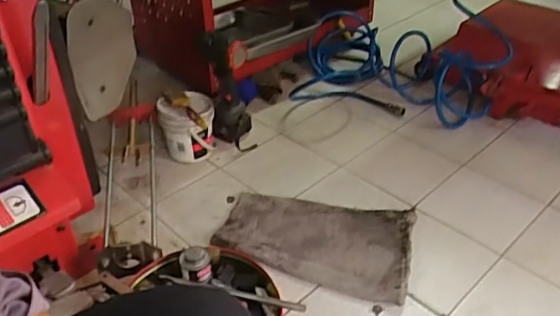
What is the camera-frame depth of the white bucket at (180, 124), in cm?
125.9
